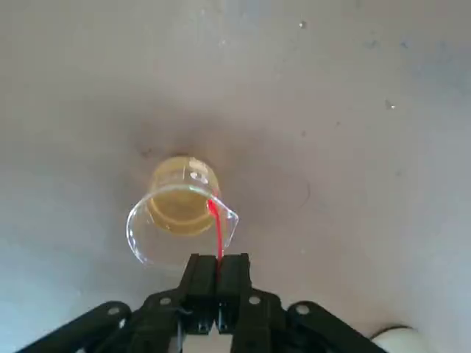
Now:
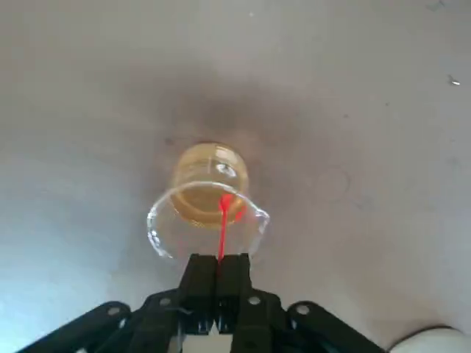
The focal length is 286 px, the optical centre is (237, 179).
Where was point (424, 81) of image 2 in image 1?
[366, 101]
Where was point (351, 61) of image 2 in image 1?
[304, 83]
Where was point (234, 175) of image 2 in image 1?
[206, 182]
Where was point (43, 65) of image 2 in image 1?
[23, 82]
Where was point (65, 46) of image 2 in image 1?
[45, 65]
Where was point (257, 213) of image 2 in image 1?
[228, 215]
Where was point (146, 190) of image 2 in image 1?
[120, 201]
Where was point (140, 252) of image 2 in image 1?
[113, 265]
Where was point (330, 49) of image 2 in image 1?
[287, 73]
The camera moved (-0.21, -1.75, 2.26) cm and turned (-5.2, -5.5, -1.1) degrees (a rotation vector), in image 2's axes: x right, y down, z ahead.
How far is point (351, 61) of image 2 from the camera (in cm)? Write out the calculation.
Same point in image 1: (304, 83)
Lens distortion: small
Corrected for the turn = (304, 83) rotated by (5.2, 5.5, 1.1) degrees = (339, 52)
Shift in x = 339 - 351 = -12 px
Pixels from centre = 339 - 237 = 102 px
Depth = (focal length · move right - pixels from centre · move ahead) / shift = (286 · (-0.21) - 102 · 2.26) / (-12) = (-60.06 - 230.52) / (-12) = -290.58 / (-12) = 24.2 cm
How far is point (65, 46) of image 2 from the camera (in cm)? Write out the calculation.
Same point in image 1: (45, 65)
Lens distortion: small
Corrected for the turn = (45, 65) rotated by (5.2, 5.5, 1.1) degrees = (78, 38)
Shift in x = 78 - 65 = 13 px
Pixels from centre = 78 - 237 = -159 px
Depth = (focal length · move right - pixels from centre · move ahead) / shift = (286 · (-0.21) - (-159) · 2.26) / 13 = (-60.06 - (-359.34)) / 13 = 299.28 / 13 = 23.0 cm
